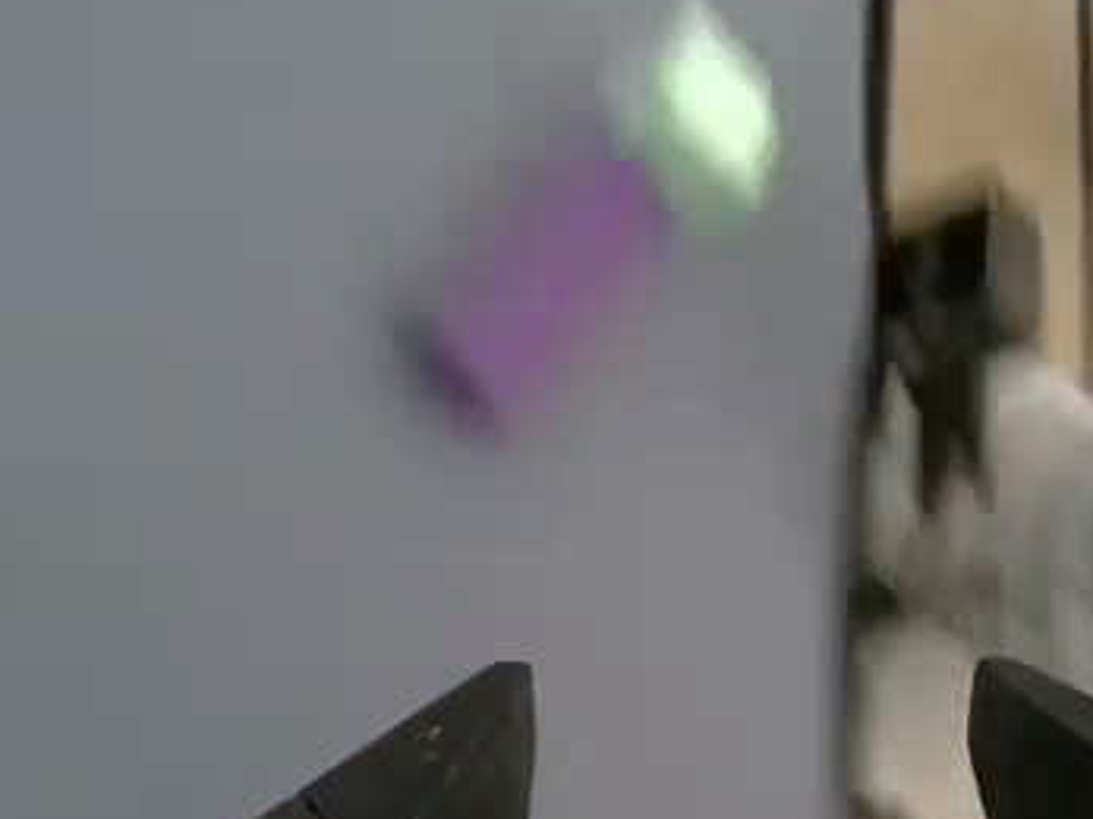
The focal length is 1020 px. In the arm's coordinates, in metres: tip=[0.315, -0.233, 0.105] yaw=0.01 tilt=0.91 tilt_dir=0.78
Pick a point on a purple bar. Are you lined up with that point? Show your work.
Purple bar: at (543, 275)
Going straight down, the gripper lands at: (352, 738)
Gap right in the picture: about 0.024 m
Gap up in the picture: about 0.088 m
Picture right, in the arm's axes = (cos(yaw), sin(yaw)) = (cos(0.01), sin(0.01)) = (1.000, 0.010)
Picture up, in the arm's axes = (-sin(yaw), cos(yaw)) = (-0.010, 1.000)
Move = gap right * picture right + gap up * picture up = 0.024 * (1.000, 0.010) + 0.088 * (-0.010, 1.000) = (0.023, 0.088) m
New position = tip + move = (0.315, -0.233) + (0.023, 0.088) = (0.338, -0.145) m
Length of the move = sqrt(0.023^2 + 0.088^2) = 0.091 m
Lined up (within 0.02 m)? 0.091 >= 0.02, so no
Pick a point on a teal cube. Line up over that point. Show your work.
Teal cube: at (703, 102)
Going straight down, the gripper lands at: (352, 738)
Gap right in the picture: about 0.060 m
Gap up in the picture: about 0.140 m
Picture right, in the arm's axes = (cos(yaw), sin(yaw)) = (cos(0.01), sin(0.01)) = (1.000, 0.010)
Picture up, in the arm's axes = (-sin(yaw), cos(yaw)) = (-0.010, 1.000)
Move = gap right * picture right + gap up * picture up = 0.060 * (1.000, 0.010) + 0.140 * (-0.010, 1.000) = (0.059, 0.141) m
New position = tip + move = (0.315, -0.233) + (0.059, 0.141) = (0.374, -0.092) m
Length of the move = sqrt(0.059^2 + 0.141^2) = 0.153 m
Lined up before moving (within 0.02 m)? 0.153 >= 0.02, so no
